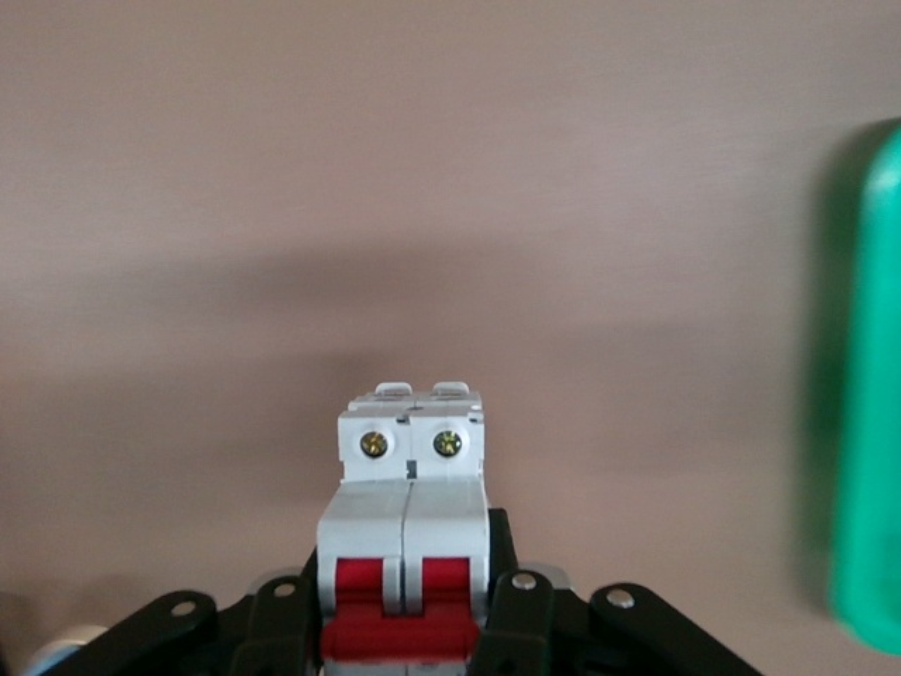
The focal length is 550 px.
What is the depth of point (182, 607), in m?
0.107
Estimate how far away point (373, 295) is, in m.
0.275
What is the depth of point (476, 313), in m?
0.275
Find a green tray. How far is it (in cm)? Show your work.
Pixel: (867, 524)
Endpoints: (866, 175), (866, 641)
Apparent size = 641 - 175 = 466 px
True size: about 23.1 cm
Depth = focal length * true size / apparent size = 550 * 23.1 / 466 = 27.3 cm
